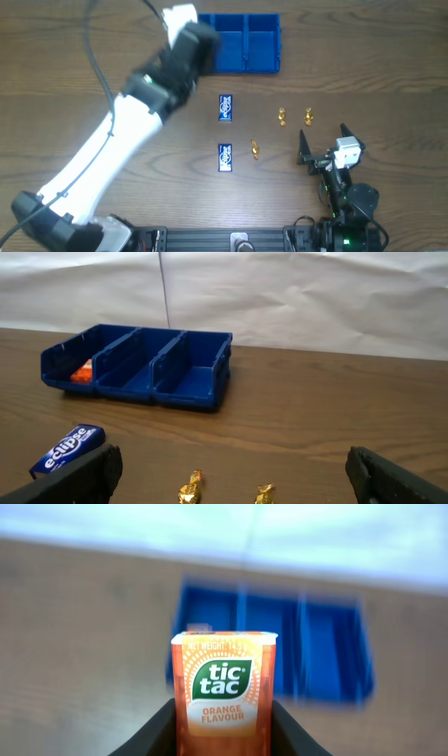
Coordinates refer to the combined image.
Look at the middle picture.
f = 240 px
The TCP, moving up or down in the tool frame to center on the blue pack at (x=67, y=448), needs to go 139 millimeters down.
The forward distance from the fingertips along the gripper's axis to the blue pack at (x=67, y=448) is 131 millimeters.
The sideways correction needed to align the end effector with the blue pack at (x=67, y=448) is 202 millimeters left.
